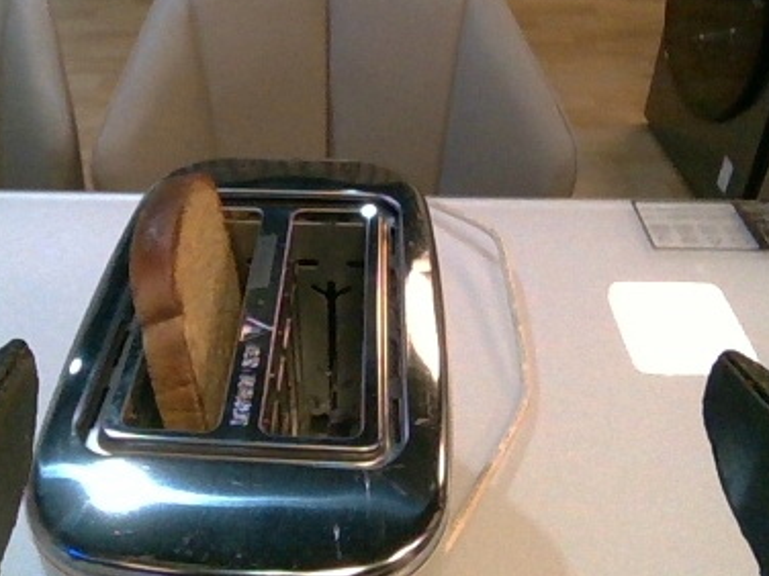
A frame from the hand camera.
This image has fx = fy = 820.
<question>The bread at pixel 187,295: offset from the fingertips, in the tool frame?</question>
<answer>Left: 2.1 in / down: 5.0 in / forward: 7.2 in.</answer>
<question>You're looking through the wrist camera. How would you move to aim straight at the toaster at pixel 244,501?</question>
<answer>Left: 1.1 in / down: 6.1 in.</answer>
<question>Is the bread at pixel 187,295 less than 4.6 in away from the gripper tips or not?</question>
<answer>No.</answer>
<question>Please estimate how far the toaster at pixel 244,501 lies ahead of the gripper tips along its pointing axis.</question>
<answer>4.2 in.</answer>
